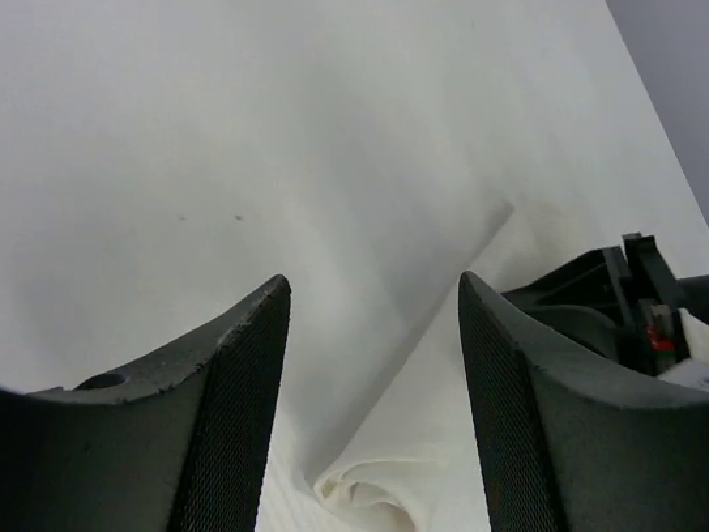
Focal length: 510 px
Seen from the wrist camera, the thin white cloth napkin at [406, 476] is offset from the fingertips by 2 cm right.
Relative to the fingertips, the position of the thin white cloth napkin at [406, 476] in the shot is lower.
